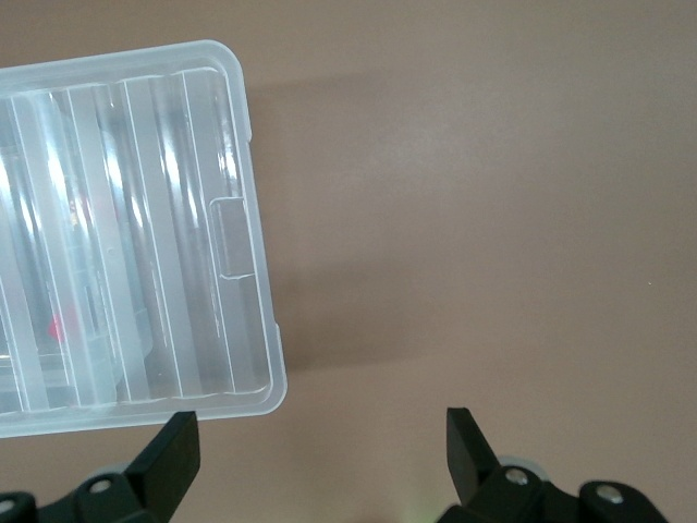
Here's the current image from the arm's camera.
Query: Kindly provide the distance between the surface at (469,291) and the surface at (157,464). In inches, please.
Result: 21.8 inches
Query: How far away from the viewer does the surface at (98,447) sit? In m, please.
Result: 0.681 metres
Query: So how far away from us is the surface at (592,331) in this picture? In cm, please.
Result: 62.4 centimetres
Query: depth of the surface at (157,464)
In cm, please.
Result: 11.7 centimetres
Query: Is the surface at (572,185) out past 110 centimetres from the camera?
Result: no
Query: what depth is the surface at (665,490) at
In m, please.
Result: 0.657 metres
